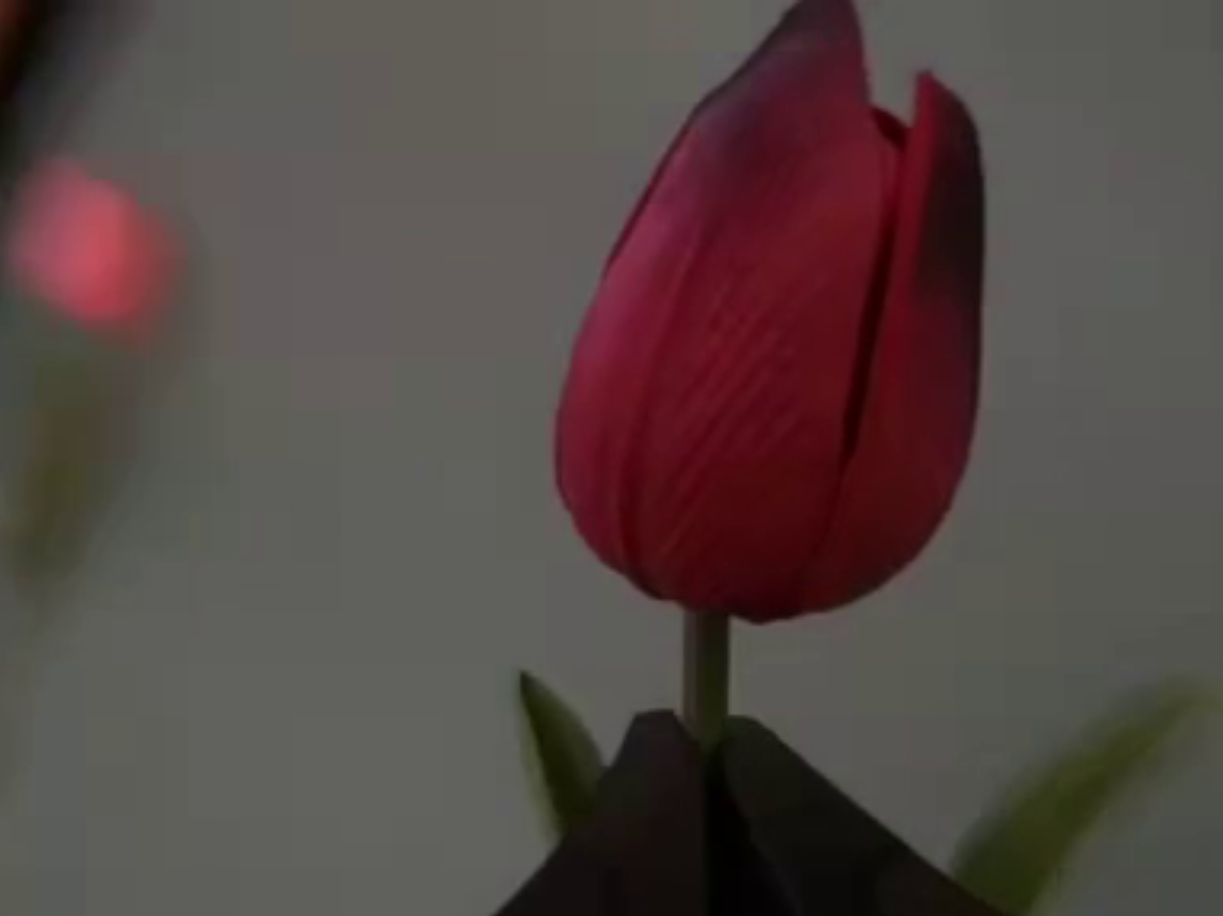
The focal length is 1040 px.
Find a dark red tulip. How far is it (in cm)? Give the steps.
Position in the image: (764, 333)
Edges: (689, 608), (887, 113)
Span in the image = sqrt((887 - 689)**2 + (608 - 113)**2) = 533 px
Physical span ~ 4.5 cm
Distance = focal length * physical span / span in the image = 1040 * 4.5 / 533 = 8.8 cm
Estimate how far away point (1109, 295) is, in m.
0.20
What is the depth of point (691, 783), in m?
0.09
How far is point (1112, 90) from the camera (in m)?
0.21
